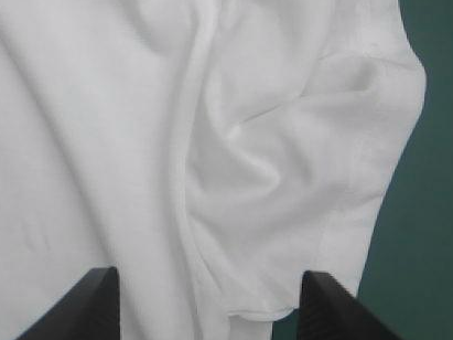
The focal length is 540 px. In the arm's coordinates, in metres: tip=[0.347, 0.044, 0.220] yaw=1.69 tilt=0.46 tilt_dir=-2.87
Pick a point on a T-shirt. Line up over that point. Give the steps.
T-shirt: pixel (180, 107)
Where the gripper would land: (224, 259)
Error right in the image ≈ -0.023 m
Error up in the image ≈ 0.072 m
Image right, in the arm's axes = (cos(yaw), sin(yaw)) = (cos(1.69), sin(1.69)) = (-0.119, 0.993)
Image up, in the arm's axes = (-sin(yaw), cos(yaw)) = (-0.993, -0.119)
Move = error right × image right + error up × image up = -0.023 × (-0.119, 0.993) + 0.072 × (-0.993, -0.119) = (-0.069, -0.031) m
Goal = tip + move = (0.347, 0.044) + (-0.069, -0.031) = (0.278, 0.013) m
Distance to move = √((-0.069)² + (-0.031)²) = 0.076 m
Lined up already (within 0.02 m)? 0.076 ≥ 0.02, so no
